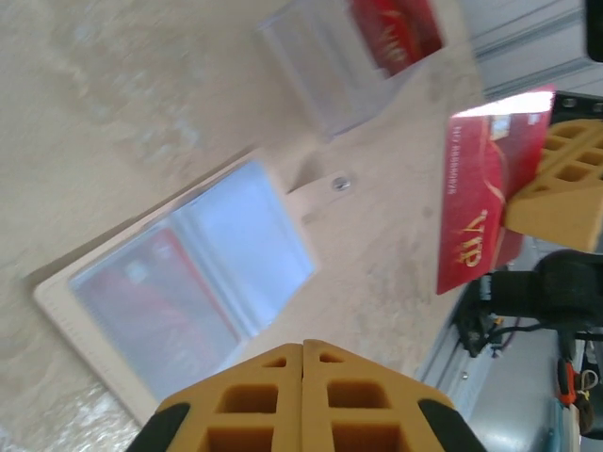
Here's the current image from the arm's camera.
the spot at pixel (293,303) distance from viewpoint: 0.273 m
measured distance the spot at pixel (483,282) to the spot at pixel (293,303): 0.345 m
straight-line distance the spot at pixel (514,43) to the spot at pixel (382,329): 0.558 m
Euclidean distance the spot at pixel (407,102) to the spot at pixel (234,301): 0.321 m
